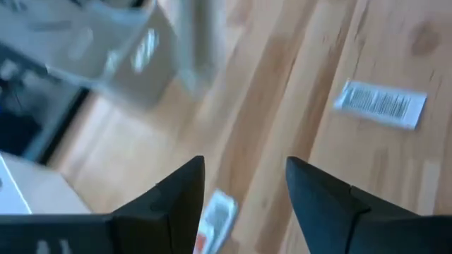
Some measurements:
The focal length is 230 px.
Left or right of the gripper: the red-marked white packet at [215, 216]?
Left
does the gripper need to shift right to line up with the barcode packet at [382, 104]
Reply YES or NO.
YES
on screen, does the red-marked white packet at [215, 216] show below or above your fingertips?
Below
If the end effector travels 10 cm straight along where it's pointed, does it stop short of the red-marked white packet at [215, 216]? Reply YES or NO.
NO
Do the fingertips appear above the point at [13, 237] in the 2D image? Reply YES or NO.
YES
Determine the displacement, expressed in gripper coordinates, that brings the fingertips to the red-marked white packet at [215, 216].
Left by 2.3 cm, down by 10.0 cm, forward by 8.3 cm
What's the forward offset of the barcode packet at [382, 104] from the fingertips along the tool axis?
9.5 cm
